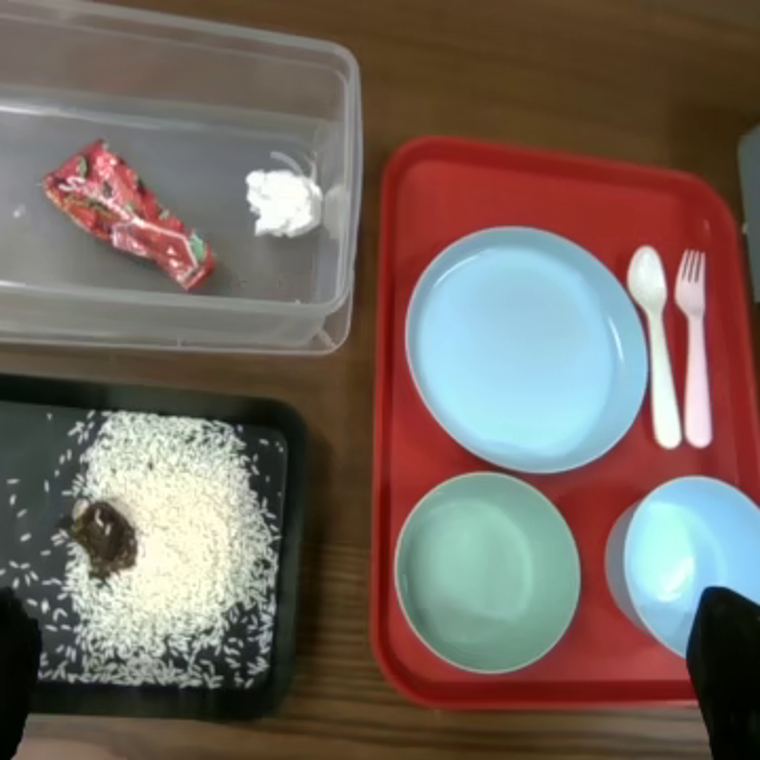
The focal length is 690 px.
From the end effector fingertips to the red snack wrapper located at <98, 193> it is 18 inches.
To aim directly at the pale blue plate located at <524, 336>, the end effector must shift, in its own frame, down.
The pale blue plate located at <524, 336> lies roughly 17 inches from the fingertips.
